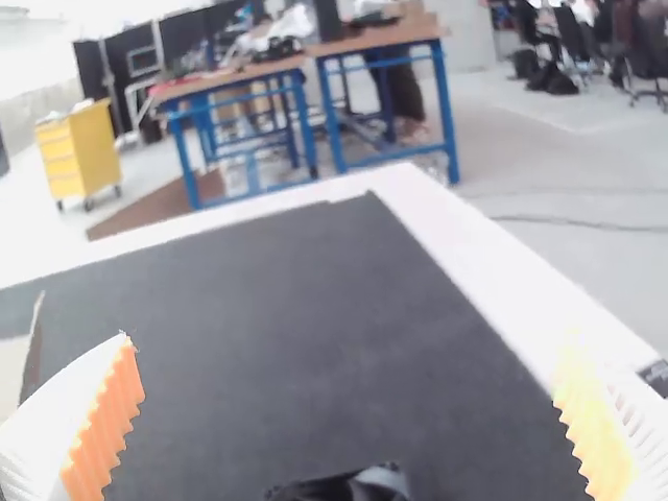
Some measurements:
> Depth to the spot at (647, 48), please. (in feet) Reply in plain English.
Close to 16.2 feet.
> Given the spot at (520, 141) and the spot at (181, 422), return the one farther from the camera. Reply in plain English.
The spot at (520, 141) is deeper.
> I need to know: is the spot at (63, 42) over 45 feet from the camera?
no
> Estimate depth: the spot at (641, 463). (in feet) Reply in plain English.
Close to 0.3 feet.
